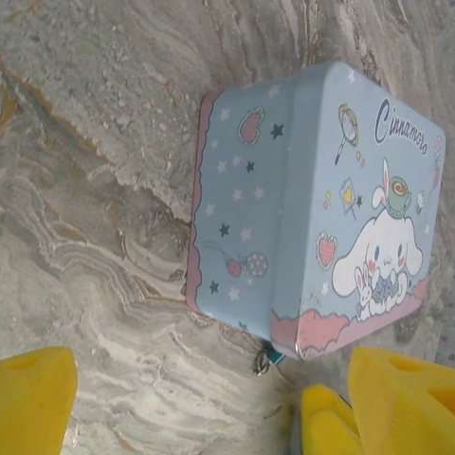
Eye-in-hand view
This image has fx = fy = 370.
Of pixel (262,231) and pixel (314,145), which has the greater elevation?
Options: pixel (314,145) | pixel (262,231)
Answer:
pixel (314,145)
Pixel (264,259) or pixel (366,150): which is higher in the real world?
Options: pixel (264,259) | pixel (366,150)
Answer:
pixel (366,150)
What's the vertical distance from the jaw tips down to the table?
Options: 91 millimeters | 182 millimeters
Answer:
91 millimeters
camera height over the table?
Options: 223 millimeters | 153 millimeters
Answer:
153 millimeters
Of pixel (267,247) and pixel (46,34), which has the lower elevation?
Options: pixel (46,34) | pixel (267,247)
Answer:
pixel (46,34)
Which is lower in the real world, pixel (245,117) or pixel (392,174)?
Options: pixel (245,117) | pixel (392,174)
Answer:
pixel (245,117)
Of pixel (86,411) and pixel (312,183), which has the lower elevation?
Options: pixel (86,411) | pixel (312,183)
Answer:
pixel (86,411)
